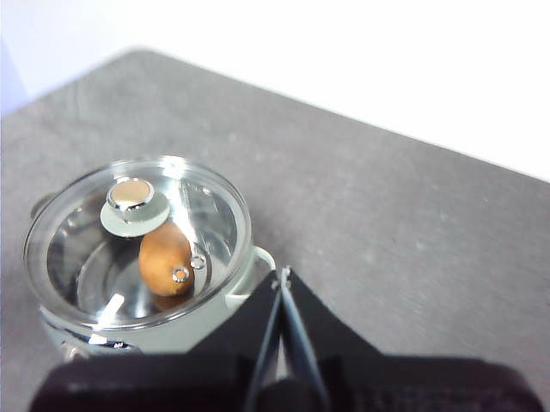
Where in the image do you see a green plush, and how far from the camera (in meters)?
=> No green plush in view, so I can't say.
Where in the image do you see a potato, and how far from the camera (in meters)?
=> x=165, y=254, 0.444 metres
